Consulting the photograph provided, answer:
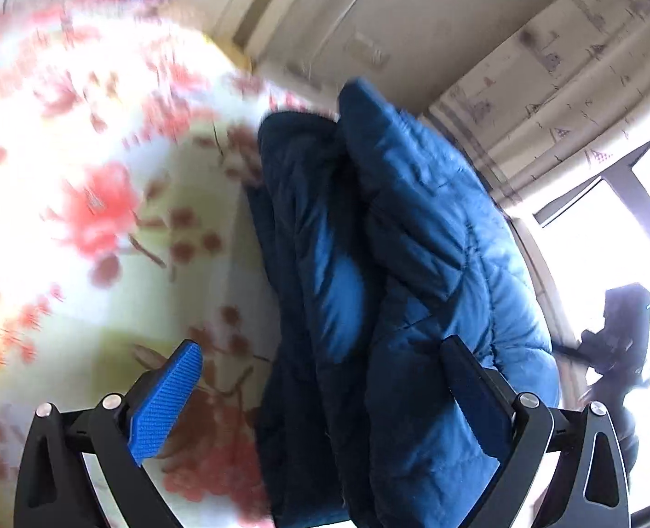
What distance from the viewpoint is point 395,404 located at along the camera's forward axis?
108 millimetres

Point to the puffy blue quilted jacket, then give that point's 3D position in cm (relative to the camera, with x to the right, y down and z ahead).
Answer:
(411,280), at (3.8, 0.7, 12.2)

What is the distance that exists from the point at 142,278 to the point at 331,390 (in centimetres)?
11.9

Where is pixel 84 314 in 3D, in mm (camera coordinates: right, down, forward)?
(-124, 26, 106)

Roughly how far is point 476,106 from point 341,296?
3.272ft

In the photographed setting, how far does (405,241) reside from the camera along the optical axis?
0.125 m

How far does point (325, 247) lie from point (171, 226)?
0.107 metres

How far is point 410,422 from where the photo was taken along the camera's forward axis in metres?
0.103

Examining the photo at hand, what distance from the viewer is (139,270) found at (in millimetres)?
138

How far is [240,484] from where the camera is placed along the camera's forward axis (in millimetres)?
106

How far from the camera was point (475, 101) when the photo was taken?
76.2 cm

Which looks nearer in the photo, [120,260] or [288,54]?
[120,260]

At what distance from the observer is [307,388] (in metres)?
0.129

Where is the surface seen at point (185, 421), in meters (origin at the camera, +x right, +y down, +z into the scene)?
(-0.068, 0.077, 0.112)

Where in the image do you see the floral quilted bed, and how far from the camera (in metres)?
(89, 188), 0.135 metres

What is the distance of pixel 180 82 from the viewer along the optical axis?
0.245m

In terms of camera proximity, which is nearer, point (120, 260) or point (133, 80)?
point (120, 260)

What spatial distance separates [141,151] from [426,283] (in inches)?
8.64

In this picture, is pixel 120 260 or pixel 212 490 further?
pixel 120 260
